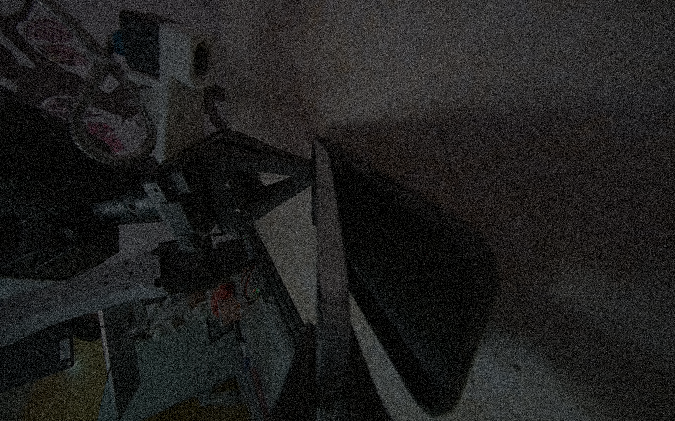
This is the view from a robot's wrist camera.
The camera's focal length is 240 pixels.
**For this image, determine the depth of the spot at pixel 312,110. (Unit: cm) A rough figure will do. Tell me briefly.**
About 20 cm from the camera.

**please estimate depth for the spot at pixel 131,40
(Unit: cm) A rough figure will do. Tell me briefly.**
14 cm.

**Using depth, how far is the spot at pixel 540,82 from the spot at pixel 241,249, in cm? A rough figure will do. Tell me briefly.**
Around 44 cm, point to point.

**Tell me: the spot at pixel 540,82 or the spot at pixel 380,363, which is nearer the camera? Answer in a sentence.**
The closer one is the spot at pixel 540,82.

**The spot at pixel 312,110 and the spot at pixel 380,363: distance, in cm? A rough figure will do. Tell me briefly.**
Roughly 19 cm in a straight line.

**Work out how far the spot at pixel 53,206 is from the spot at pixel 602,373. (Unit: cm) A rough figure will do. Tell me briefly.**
Straight line: 29 cm.

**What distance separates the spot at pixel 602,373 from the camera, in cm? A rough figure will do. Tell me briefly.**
Around 7 cm.

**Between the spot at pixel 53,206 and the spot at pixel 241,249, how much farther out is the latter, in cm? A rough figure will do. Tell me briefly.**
Around 27 cm deeper.

